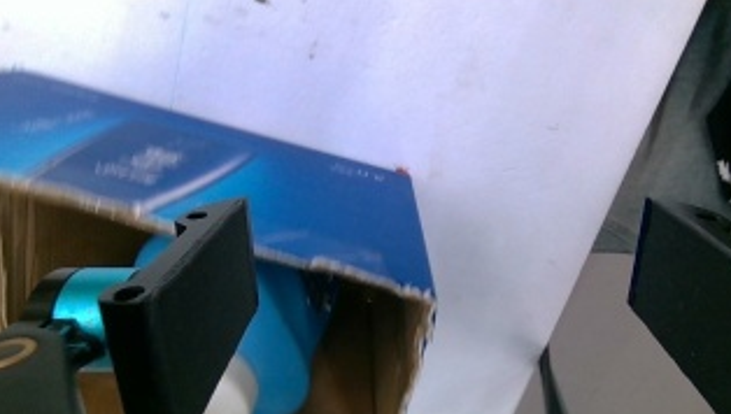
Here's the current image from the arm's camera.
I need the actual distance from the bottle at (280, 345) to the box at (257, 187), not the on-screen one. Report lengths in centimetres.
7.3
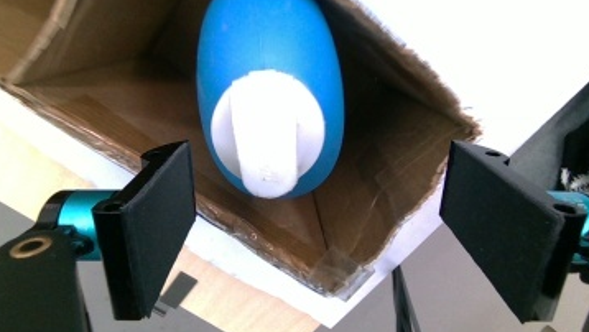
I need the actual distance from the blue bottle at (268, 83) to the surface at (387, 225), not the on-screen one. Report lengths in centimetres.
8.7
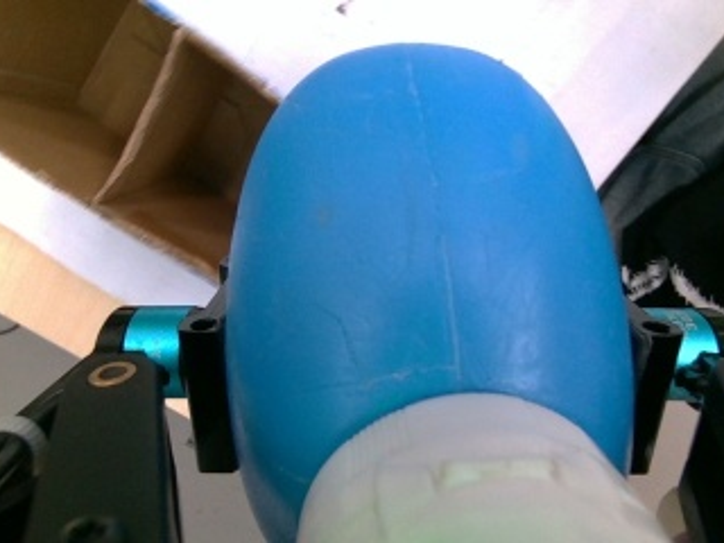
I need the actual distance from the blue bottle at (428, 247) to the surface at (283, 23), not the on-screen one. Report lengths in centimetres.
36.5
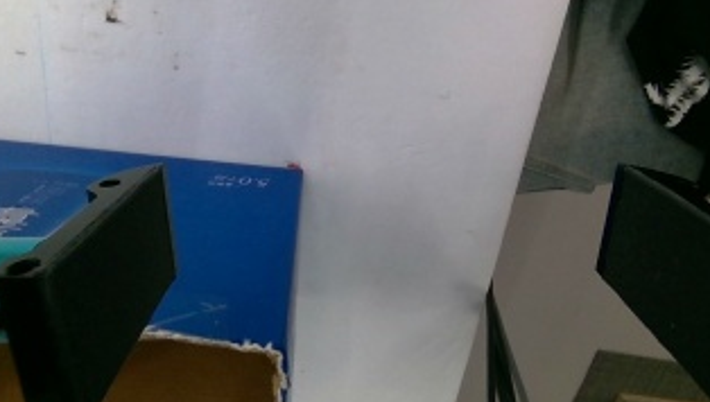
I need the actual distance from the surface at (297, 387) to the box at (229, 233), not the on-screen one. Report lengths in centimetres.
21.3
